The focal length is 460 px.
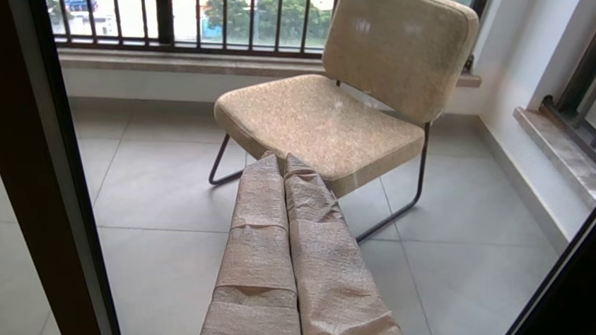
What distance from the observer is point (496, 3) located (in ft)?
6.92

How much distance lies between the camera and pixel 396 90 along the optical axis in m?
1.71

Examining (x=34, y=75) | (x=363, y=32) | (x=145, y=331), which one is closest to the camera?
(x=34, y=75)

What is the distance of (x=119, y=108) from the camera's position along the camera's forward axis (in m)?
2.21

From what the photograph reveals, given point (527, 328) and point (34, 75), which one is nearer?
point (34, 75)

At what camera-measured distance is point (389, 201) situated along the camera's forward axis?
1.90 metres

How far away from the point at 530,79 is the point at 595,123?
0.999 ft

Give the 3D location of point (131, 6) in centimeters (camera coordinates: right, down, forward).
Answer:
(-76.2, -74.1, 211.8)

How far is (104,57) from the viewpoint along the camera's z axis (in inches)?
84.23

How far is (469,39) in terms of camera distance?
1.49 meters

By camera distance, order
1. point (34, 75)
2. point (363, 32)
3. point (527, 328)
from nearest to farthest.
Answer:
point (34, 75) < point (527, 328) < point (363, 32)

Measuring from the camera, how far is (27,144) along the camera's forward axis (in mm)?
593

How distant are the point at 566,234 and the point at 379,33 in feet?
3.16

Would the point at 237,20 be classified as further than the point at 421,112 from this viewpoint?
Yes

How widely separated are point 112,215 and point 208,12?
1.05 meters

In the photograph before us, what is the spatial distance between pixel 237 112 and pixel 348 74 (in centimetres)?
49.1

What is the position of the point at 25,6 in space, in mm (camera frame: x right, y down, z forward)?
(-320, -191, 525)

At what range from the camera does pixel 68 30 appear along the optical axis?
2.16 m

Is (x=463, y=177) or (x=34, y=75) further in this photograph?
(x=463, y=177)

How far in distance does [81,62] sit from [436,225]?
172.7 centimetres

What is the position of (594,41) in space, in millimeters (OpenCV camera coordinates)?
(1064, -451, 1829)

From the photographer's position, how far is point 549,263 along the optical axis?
1714 mm

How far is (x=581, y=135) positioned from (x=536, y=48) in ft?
1.33
